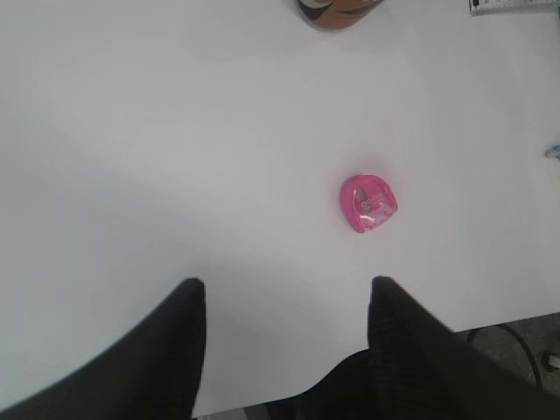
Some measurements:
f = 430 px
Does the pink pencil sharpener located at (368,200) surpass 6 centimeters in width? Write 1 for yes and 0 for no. 0
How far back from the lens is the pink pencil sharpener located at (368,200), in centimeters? Looks like 31.4 centimeters.
